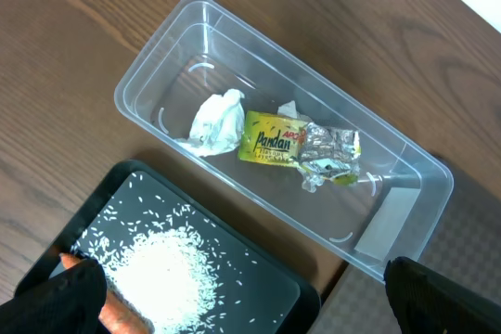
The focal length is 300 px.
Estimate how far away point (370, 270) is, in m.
0.285
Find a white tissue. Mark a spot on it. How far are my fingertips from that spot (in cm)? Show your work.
Where the fingertips would meet: at (240, 274), depth ≈ 9.5 cm
White tissue: at (217, 124), depth ≈ 32.6 cm
Ahead = object depth - fingertip depth = 32.6 - 9.5 = 23.1 cm
Right of the fingertips ≈ -2.7 cm
Down from the fingertips ≈ -8.0 cm
Total distance = √(ahead² + right² + down²) = √(23.1² + (-2.7)² + (-8.0)²) = 24.6 cm
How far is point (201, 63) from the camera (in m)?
0.368
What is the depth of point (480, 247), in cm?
40.7
